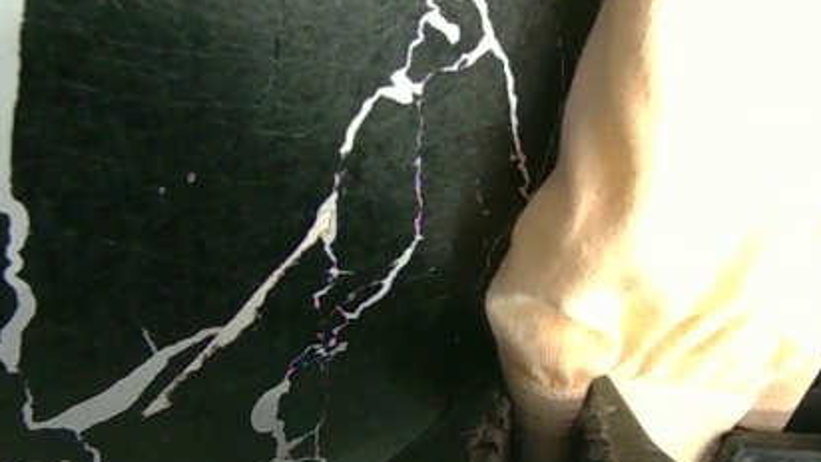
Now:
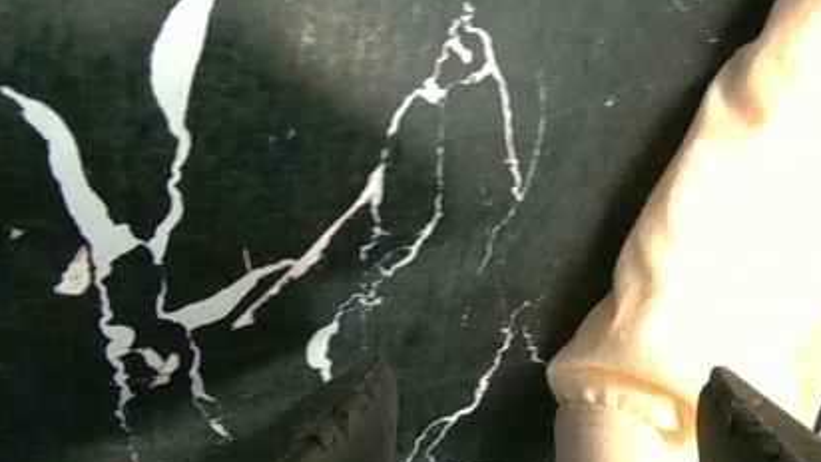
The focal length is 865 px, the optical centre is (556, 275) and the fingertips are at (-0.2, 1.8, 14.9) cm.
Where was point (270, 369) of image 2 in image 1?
[203, 447]
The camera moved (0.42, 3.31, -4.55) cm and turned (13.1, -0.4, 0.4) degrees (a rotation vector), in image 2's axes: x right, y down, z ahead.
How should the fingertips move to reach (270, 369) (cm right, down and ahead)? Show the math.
Match in image 1: (203, 447)
Lens distortion: small
With the camera's turn undone = (203, 447) rotated by (-13.1, 0.4, -0.4) degrees = (185, 668)
Shift in y = 668 − 369 = 299 px
Pixels from centre = 668 − 275 = 393 px
Depth = (focal length × move down − pixels from centre × move ahead) ÷ shift = (865 × 3.31 − 393 × (-4.55)) ÷ 299 = (2863.15 − (-1788.15)) ÷ 299 = 4651.3 ÷ 299 = 15.6 cm
Right of the camera = (x − centre x) × depth ÷ focal length = (270 − 556) × 15.6 ÷ 865 = -5.2 cm
Down from the camera = (y − centre y) × depth ÷ focal length = (369 − 275) × 15.6 ÷ 865 = 1.7 cm
From the fingertips = (right, down, depth) − fingertips = (-5.2, 1.7, 15.6) − (-0.2, 1.8, 14.9) = (-5.0, -0.1, 0.7) cm
Between the fingers? maybe
